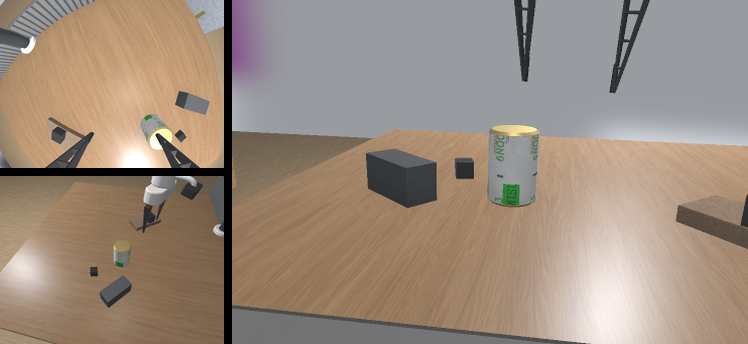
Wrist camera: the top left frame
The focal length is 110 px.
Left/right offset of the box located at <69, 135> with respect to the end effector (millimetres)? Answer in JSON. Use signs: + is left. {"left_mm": 201}
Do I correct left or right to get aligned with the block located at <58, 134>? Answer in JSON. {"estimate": "left"}
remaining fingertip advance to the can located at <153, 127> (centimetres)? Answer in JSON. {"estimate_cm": 8.9}
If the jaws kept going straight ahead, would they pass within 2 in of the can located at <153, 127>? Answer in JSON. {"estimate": false}
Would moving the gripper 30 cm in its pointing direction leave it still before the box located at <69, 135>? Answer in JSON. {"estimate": false}
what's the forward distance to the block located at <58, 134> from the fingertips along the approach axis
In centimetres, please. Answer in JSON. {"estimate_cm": 10.4}
